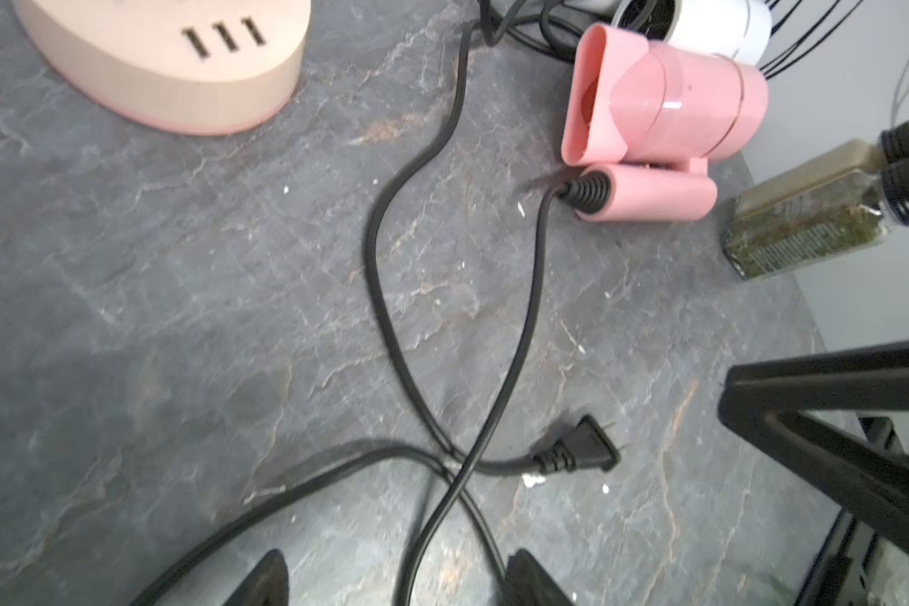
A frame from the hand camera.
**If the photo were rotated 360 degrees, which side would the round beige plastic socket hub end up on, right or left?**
left

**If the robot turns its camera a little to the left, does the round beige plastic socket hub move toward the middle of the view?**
yes

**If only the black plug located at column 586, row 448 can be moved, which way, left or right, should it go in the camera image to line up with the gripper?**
left

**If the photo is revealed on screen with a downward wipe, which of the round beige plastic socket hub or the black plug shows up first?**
the round beige plastic socket hub

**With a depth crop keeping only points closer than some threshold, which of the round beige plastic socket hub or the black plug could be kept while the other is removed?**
the round beige plastic socket hub

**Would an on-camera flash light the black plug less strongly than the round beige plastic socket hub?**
yes

